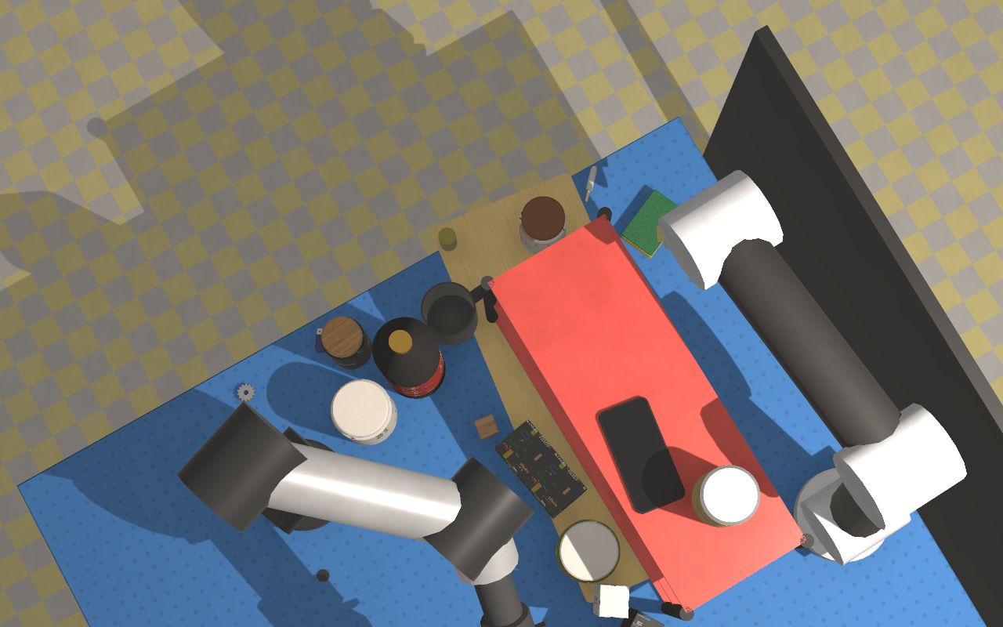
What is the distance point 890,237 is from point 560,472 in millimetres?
567

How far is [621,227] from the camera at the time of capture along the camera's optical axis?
247.4cm

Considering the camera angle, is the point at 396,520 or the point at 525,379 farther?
the point at 525,379

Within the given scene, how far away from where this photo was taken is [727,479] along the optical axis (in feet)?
6.58

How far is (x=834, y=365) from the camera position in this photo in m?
1.90

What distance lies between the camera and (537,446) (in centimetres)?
234.6

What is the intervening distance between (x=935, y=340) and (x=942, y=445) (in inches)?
17.22

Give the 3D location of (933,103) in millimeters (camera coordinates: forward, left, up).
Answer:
(3119, -823, 399)

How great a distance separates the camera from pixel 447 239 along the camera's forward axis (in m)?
2.42

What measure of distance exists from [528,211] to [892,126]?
1053 mm

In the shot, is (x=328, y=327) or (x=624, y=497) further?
(x=328, y=327)

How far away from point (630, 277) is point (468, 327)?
12.03 inches

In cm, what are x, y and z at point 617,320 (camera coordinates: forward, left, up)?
(215.0, -15.3, -1.0)

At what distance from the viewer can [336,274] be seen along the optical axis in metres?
3.09

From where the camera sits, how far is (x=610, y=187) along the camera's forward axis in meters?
2.48

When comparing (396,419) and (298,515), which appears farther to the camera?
(396,419)

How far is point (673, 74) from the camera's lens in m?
3.14

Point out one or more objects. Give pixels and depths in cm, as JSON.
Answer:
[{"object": "jar", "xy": [588, 551], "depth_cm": 226.4}, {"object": "box", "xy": [611, 600], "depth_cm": 218.7}]
